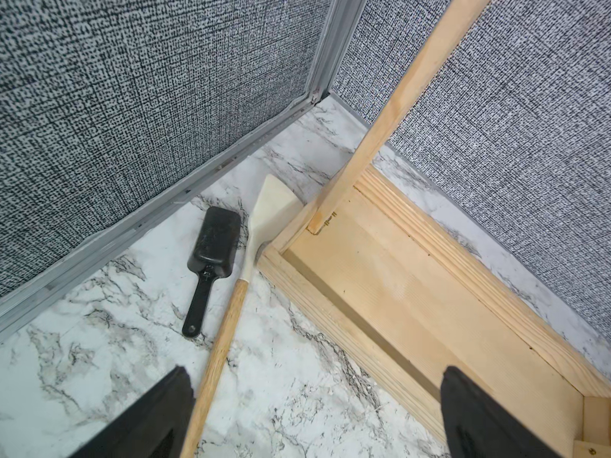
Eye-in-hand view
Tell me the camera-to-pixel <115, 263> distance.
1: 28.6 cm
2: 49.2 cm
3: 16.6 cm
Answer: 1
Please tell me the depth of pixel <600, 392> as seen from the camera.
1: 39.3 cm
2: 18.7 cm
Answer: 1
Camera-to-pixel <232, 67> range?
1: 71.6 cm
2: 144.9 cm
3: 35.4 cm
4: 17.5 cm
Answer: 3
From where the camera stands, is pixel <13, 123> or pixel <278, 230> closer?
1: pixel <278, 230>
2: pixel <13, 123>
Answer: 2
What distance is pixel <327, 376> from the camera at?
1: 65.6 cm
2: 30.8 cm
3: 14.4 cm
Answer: 2
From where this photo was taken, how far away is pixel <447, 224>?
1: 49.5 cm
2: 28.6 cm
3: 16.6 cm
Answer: 1
